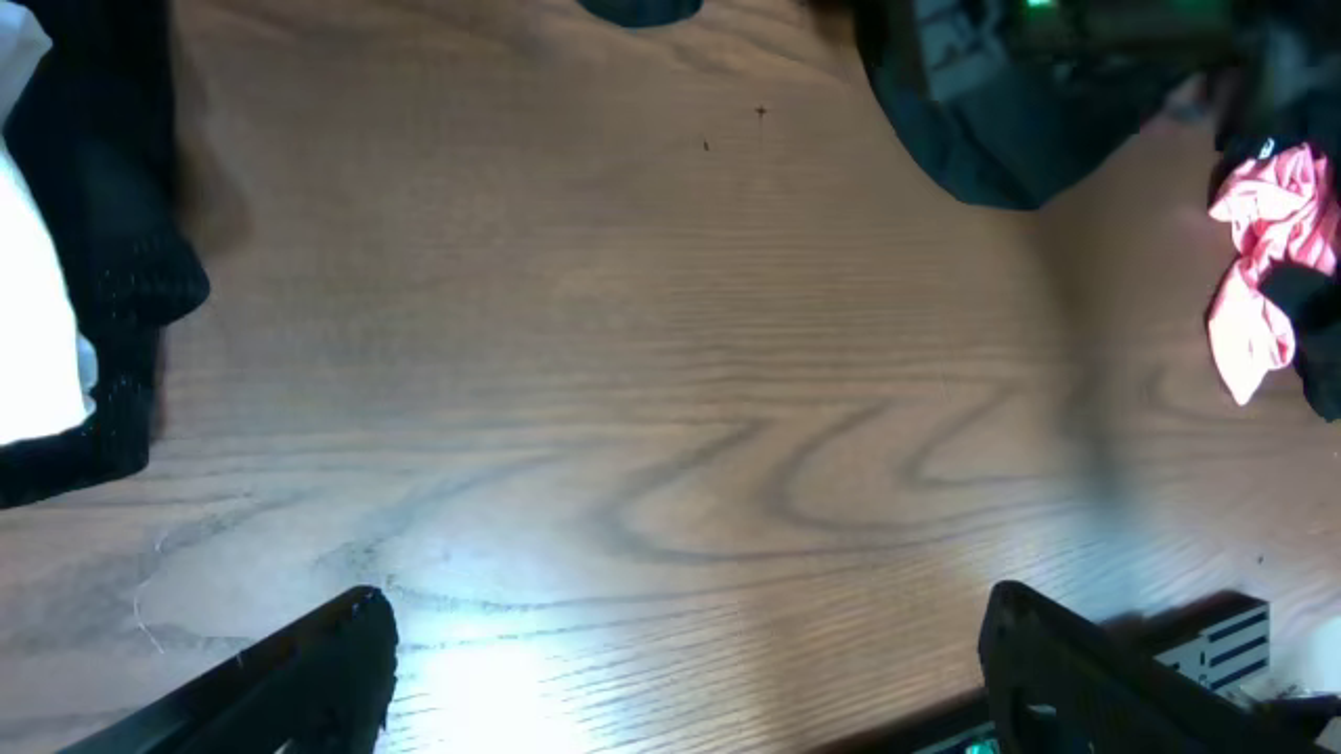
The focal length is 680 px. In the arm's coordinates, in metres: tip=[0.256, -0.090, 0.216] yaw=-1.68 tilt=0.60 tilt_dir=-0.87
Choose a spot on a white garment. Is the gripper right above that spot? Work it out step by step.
White garment: at (45, 409)
Spot straight below the gripper: (453, 434)
Gap right in the picture ≈ -0.116 m
Gap up in the picture ≈ 0.019 m
Picture right, in the arm's axes = (cos(yaw), sin(yaw)) = (cos(-1.68), sin(-1.68)) = (-0.109, -0.994)
Picture up, in the arm's axes = (-sin(yaw), cos(yaw)) = (0.994, -0.109)
Move = gap right · picture right + gap up · picture up = -0.116 · (-0.109, -0.994) + 0.019 · (0.994, -0.109) = (0.032, 0.113) m
New position = tip + move = (0.256, -0.090) + (0.032, 0.113) = (0.288, 0.023) m
Length of the move = √(0.032² + 0.113²) = 0.117 m
Lined up (within 0.02 m)? 0.117 ≥ 0.02, so no
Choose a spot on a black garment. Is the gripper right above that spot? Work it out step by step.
Black garment: at (91, 118)
Spot straight below the gripper: (453, 434)
Gap right in the picture ≈ -0.108 m
Gap up in the picture ≈ 0.102 m
Picture right, in the arm's axes = (cos(yaw), sin(yaw)) = (cos(-1.68), sin(-1.68)) = (-0.109, -0.994)
Picture up, in the arm's axes = (-sin(yaw), cos(yaw)) = (0.994, -0.109)
Move = gap right · picture right + gap up · picture up = -0.108 · (-0.109, -0.994) + 0.102 · (0.994, -0.109) = (0.113, 0.096) m
New position = tip + move = (0.256, -0.090) + (0.113, 0.096) = (0.369, 0.006) m
Length of the move = √(0.113² + 0.096²) = 0.148 m
Lined up (within 0.02 m)? 0.148 ≥ 0.02, so no
